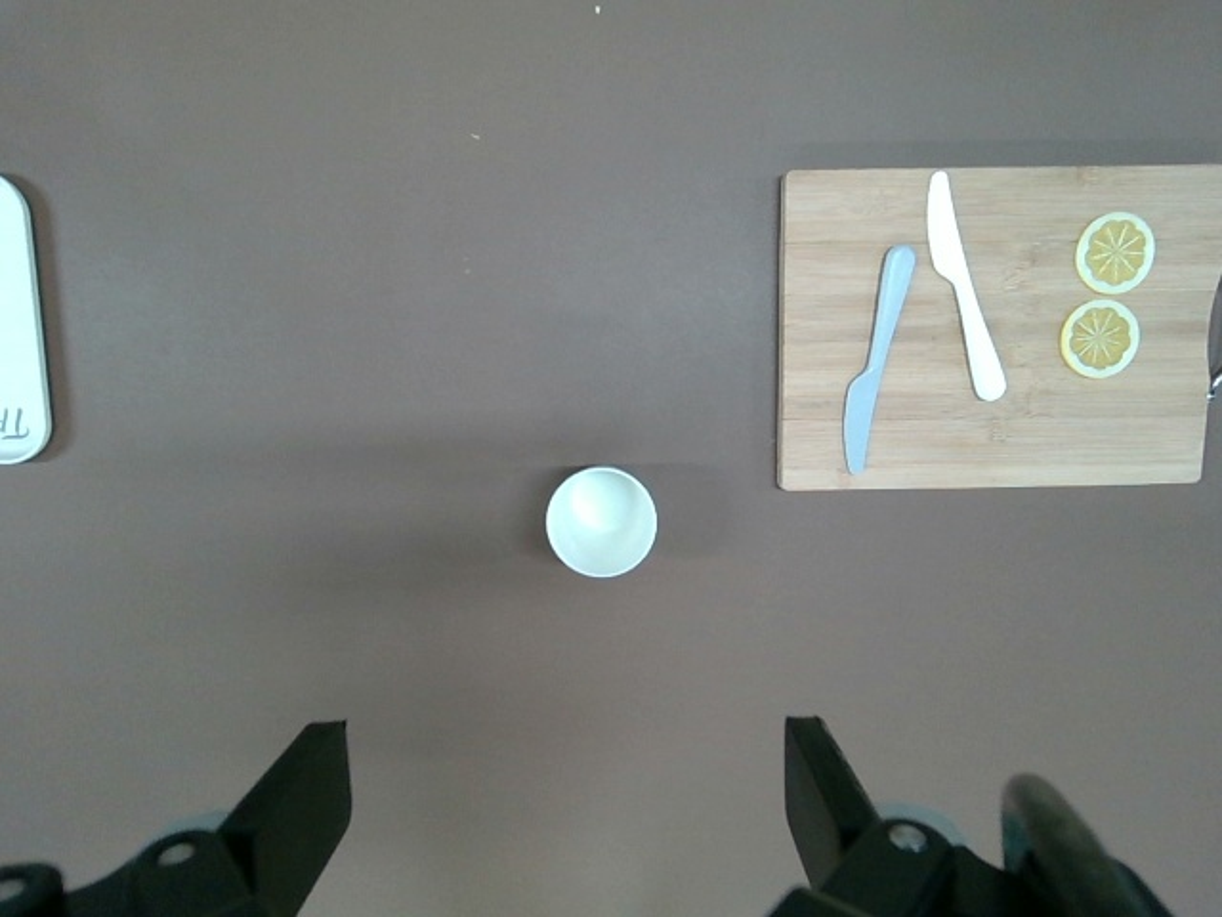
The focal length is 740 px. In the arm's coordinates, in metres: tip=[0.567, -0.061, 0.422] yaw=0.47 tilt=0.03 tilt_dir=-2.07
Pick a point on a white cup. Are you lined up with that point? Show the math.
White cup: at (600, 514)
Going straight down, the gripper lands at: (608, 468)
Gap right in the image ≈ -0.007 m
Gap up in the image ≈ -0.036 m
Image right, in the arm's axes = (cos(yaw), sin(yaw)) = (cos(0.47), sin(0.47)) = (0.892, 0.453)
Image up, in the arm's axes = (-sin(yaw), cos(yaw)) = (-0.453, 0.892)
Move = gap right × image right + gap up × image up = -0.007 × (0.892, 0.453) + (-0.036) × (-0.453, 0.892) = (0.010, -0.035) m
Goal = tip + move = (0.567, -0.061) + (0.010, -0.035) = (0.577, -0.096) m
Distance to move = √(0.010² + (-0.035)²) = 0.036 m
Lined up (within 0.02 m)? 0.036 ≥ 0.02, so no
